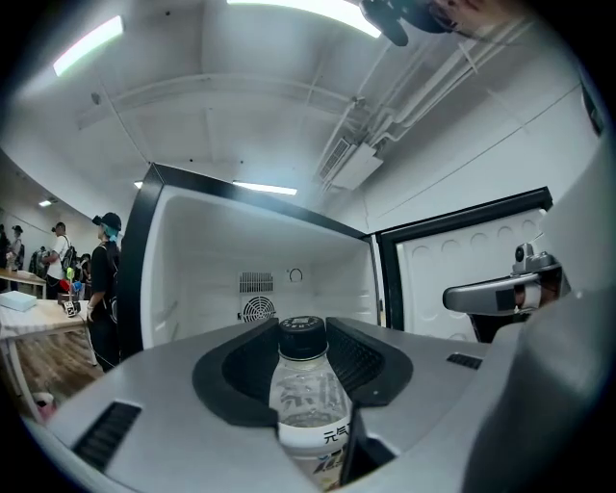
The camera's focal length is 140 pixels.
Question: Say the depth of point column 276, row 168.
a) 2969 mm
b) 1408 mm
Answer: a

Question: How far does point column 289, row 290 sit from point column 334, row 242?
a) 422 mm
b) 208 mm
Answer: b

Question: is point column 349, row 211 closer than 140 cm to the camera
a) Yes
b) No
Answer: b

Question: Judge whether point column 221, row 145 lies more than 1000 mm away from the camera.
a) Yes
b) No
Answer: a

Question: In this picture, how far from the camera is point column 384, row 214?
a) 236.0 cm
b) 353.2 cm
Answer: a

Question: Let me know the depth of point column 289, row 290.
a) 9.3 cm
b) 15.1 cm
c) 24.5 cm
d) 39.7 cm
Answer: d

